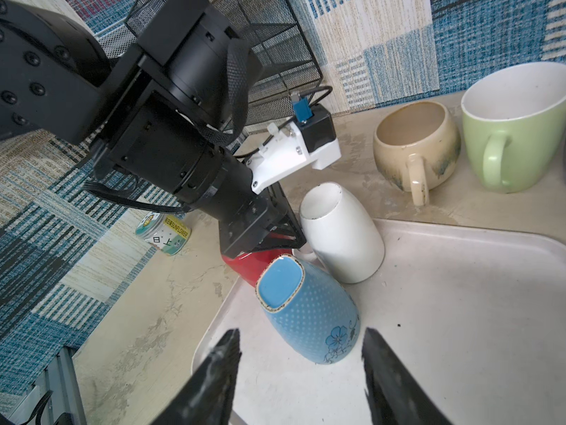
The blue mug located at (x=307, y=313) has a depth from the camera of 21.6 centimetres.
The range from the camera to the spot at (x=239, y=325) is 35.6 centimetres.
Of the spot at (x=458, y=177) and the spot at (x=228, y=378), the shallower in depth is the spot at (x=228, y=378).
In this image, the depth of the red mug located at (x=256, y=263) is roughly 32.0 centimetres.
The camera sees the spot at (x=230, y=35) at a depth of 17.5 centimetres.
